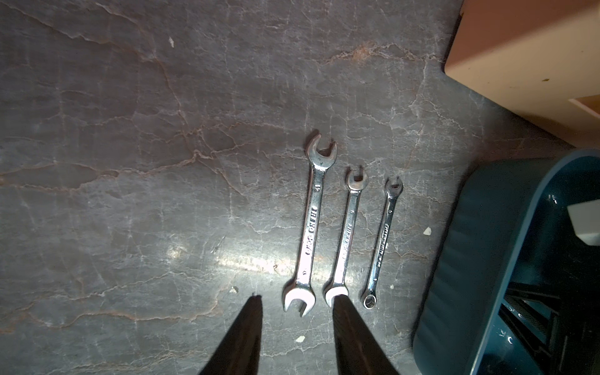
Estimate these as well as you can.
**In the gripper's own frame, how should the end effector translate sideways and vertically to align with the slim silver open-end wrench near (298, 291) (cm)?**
Right 0.1 centimetres and down 7.8 centimetres.

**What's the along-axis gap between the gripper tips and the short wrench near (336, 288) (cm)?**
Approx. 7.3 centimetres.

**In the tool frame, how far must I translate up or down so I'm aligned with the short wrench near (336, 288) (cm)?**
Down 8.1 centimetres.

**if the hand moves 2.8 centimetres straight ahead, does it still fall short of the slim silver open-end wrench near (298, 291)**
Yes.

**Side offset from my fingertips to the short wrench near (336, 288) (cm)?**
Right 3.6 centimetres.

